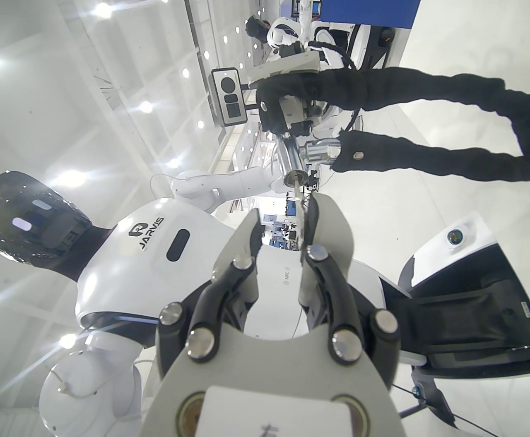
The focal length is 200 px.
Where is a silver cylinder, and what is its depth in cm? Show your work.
Location: (293, 169)
Edge pixels: (285, 137), (296, 181)
Span in pixels = sqrt((296 - 285)**2 + (181 - 137)**2) = 45 px
Real span ~ 3.7 cm
Depth = focal length * real span / span in pixels = 200 * 3.7 / 45 = 16.4 cm
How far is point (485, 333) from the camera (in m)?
0.505
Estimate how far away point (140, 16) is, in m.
2.913
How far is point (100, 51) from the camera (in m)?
2.508
